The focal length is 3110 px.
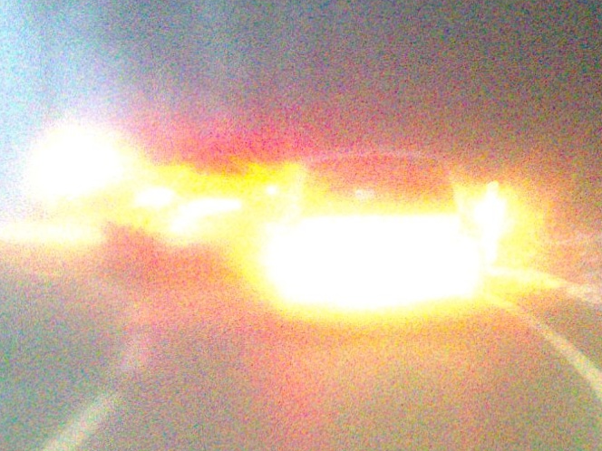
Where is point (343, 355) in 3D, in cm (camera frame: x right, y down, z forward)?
(31, 93, 2238)

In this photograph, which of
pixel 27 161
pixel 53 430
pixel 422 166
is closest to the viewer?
pixel 53 430

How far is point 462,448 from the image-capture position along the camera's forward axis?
1522 cm

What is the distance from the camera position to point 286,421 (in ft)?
54.2

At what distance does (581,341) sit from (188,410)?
18.5 ft

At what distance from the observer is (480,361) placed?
22.2 metres

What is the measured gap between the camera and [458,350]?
22.3m

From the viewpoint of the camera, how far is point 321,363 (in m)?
22.1

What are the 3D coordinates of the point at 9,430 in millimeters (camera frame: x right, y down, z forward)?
(-1535, 1075, 16433)

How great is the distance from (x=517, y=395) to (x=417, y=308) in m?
4.26

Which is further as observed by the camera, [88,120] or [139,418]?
[88,120]

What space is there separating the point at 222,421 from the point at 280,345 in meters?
6.20

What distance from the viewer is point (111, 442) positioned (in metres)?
15.7

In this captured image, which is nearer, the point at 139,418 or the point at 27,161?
the point at 139,418

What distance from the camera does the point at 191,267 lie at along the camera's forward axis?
3441 cm

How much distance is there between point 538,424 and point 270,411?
1.59m

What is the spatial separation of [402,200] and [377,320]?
0.88 m

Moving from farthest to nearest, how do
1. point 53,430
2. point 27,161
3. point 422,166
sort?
point 27,161, point 422,166, point 53,430

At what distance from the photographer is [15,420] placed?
17.4m

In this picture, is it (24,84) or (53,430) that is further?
(24,84)

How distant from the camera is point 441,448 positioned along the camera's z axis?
15.2m

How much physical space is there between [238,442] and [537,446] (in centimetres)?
149

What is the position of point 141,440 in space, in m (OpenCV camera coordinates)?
(-0.82, 1.10, 16.04)
